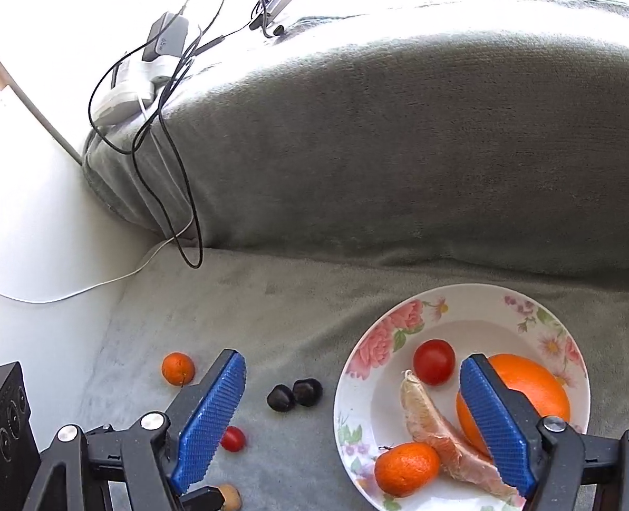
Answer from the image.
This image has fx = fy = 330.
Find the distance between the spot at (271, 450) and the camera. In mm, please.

245 millimeters, roughly.

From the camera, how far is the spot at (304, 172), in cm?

Depth: 25.5 centimeters.

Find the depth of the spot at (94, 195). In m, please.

It's about 0.430 meters away.

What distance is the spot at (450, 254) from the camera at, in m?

The camera is 0.276 meters from the spot at (450, 254).

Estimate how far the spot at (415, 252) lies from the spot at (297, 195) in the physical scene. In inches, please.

I get 4.8 inches.

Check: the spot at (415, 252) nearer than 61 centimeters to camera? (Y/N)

Y

